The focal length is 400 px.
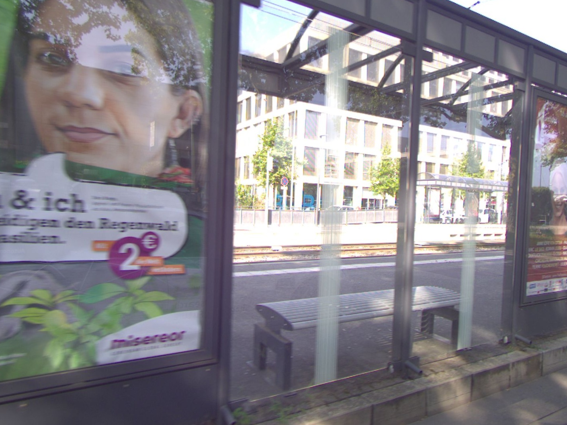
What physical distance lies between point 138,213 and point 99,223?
0.17 m

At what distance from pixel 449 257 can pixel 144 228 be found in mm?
7757

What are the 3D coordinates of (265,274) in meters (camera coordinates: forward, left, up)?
(5.90, 0.27, -0.89)

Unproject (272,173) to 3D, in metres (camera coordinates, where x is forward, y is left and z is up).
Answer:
(31.60, 0.91, 2.99)

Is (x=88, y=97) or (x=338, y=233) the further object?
(x=338, y=233)

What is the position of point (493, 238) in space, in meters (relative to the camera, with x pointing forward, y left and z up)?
(19.61, -10.29, -1.24)

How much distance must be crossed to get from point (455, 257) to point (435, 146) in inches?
1911

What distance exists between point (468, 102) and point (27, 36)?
2.93 metres

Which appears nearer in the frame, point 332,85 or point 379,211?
point 332,85

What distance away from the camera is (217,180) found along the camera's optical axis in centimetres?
201

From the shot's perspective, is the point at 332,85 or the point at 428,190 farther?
the point at 428,190

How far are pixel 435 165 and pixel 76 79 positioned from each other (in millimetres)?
56012

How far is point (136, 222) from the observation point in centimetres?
187

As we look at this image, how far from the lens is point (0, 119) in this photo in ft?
5.00

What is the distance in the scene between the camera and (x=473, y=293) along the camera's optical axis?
5226mm

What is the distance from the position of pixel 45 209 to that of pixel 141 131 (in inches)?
21.0

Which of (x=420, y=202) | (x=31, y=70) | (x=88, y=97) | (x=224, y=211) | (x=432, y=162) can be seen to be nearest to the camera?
(x=31, y=70)

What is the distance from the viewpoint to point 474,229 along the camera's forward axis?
21.2 meters

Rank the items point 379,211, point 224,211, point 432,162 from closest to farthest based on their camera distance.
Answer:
point 224,211, point 379,211, point 432,162

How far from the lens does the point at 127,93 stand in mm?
1823

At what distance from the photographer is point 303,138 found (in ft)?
137

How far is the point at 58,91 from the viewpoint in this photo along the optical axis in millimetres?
1676

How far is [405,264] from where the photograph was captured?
107 inches
